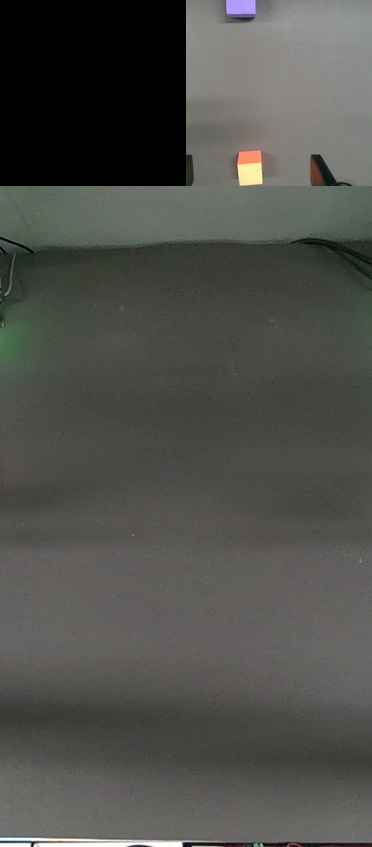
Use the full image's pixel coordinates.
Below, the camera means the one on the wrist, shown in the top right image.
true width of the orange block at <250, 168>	6.2 centimeters
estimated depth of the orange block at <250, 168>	51.0 centimeters
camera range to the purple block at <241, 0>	42.0 centimeters
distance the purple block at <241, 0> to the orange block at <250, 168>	39.8 centimeters
